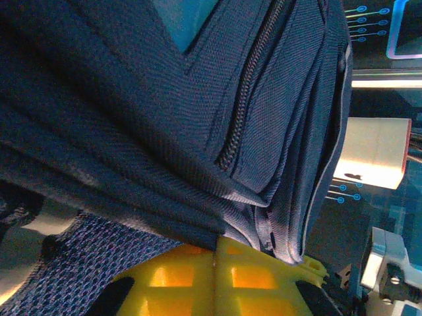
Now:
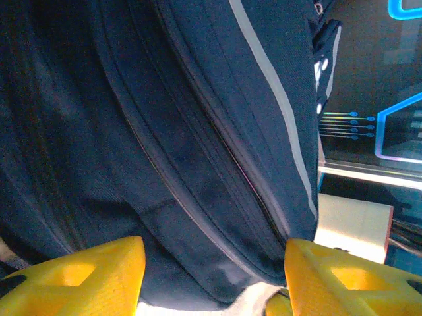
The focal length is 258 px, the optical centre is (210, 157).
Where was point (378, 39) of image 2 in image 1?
out of view
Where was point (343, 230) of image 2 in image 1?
[355, 155]
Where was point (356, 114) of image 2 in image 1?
[365, 9]
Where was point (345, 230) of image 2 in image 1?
[356, 155]
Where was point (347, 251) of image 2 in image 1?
[358, 176]
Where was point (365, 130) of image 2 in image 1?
[376, 27]
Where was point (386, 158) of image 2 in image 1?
[400, 58]
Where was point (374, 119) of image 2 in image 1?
[389, 11]
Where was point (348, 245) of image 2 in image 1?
[360, 170]
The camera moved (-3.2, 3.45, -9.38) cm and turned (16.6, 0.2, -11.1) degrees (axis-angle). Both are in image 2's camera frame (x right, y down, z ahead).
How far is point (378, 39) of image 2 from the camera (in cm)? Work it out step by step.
Match in image 1: out of view, so can't triangulate
Depth ≈ 46.4 cm
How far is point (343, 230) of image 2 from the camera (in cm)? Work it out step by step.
Match in image 1: (355, 155)
Lens distortion: small
Corrected for the turn = (355, 155) rotated by (-16.6, -0.2, 11.1) degrees = (352, 261)
Disparity in y = 261 - 230 = 31 px
Pixels from centre = 261 - 157 = 104 px
Depth = (focal length × move down - pixels from centre × move ahead) / disparity = (258 × 3.45 - 104 × (-9.38)) / 31 = (890.1 - (-975.52)) / 31 = 1865.62 / 31 = 60.2 cm
